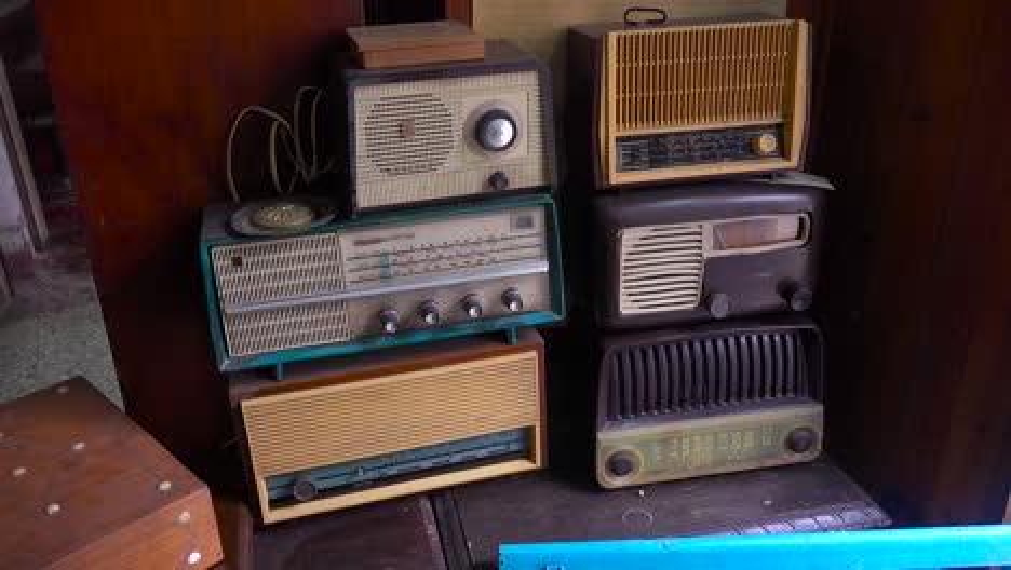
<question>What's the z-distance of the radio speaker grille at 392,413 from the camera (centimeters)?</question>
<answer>189.6</answer>
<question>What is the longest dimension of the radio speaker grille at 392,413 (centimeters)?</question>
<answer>40.7</answer>
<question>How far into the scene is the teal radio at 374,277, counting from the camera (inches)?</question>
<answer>72.3</answer>
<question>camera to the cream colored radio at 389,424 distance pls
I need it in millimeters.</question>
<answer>1900</answer>
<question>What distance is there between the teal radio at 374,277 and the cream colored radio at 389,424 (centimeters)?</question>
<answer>21.3</answer>
